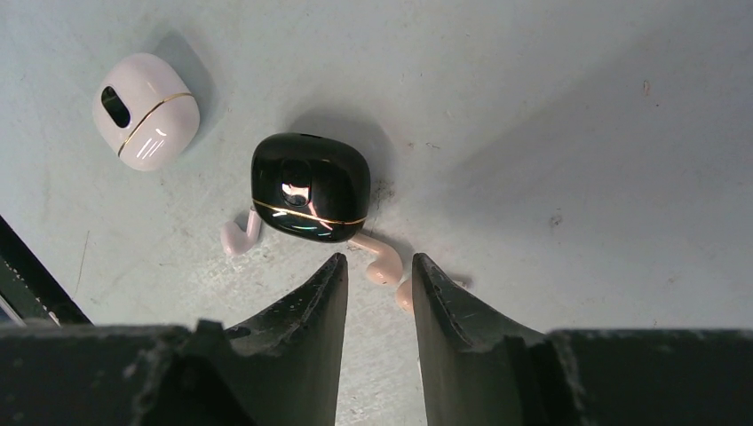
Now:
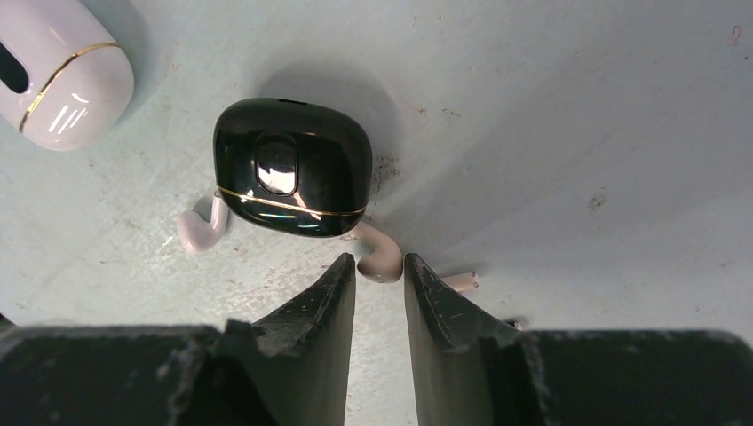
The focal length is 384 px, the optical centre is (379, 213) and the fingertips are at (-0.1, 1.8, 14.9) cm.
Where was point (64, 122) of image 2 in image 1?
[147, 150]
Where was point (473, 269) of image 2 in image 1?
[458, 279]
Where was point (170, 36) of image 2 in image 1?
[228, 88]
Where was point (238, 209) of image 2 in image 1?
[267, 219]
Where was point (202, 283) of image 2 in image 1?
[236, 285]
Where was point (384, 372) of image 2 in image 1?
[385, 375]
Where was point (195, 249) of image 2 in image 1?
[232, 253]
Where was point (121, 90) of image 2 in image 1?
[190, 127]
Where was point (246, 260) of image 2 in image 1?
[272, 265]
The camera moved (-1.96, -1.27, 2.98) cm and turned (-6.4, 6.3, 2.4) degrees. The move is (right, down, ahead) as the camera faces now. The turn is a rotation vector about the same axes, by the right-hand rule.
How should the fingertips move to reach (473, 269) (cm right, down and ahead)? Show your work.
In image 1: (458, 279)
Lens distortion: small
Without the rotation = (458, 279) rotated by (6.4, -6.3, -2.4) degrees = (416, 232)
Disparity in x = 416 - 473 = -57 px
Pixels from centre = 416 - 379 = 37 px
Depth = (focal length × move right - pixels from centre × move ahead) / disparity = (384 × (-1.96) - 37 × 2.98) / (-57) = (-752.64 - 110.26) / (-57) = -862.9 / (-57) = 15.1 cm
Right of the camera = (x - centre x) × depth / focal length = (473 - 379) × 15.1 / 384 = 3.7 cm
Down from the camera = (y - centre y) × depth / focal length = (269 - 213) × 15.1 / 384 = 2.2 cm
Offset = (right, down, depth) - fingertips = (3.7, 2.2, 15.1) - (-0.1, 1.8, 14.9) = (3.8, 0.4, 0.2) cm
Between the fingers? maybe
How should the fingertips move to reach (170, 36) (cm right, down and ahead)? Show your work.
In image 1: (228, 88)
Lens distortion: small
Without the rotation = (228, 88) rotated by (6.4, -6.3, -2.4) degrees = (162, 38)
Disparity in x = 162 - 170 = -8 px, too small to triangulate
Depth ≈ 13.0 cm
Right of the camera ≈ -7.2 cm
Down from the camera ≈ -6.1 cm
Offset = (right, down, depth) - fingertips = (-7.2, -6.1, 13.0) - (-0.1, 1.8, 14.9) = (-7.1, -7.9, -1.9) cm
Between the fingers? no
